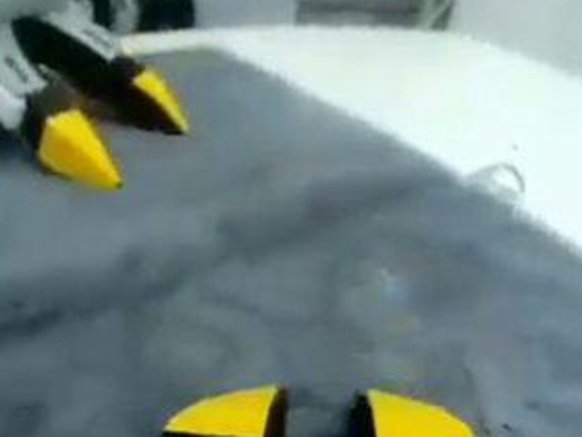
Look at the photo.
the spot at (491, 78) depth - 55.3 centimetres
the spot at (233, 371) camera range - 13.4 centimetres
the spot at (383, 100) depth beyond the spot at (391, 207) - 16.4 centimetres
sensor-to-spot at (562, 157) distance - 32.8 centimetres
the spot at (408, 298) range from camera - 16.7 centimetres
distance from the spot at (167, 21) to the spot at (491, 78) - 251.0 centimetres
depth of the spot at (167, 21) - 255.7 centimetres
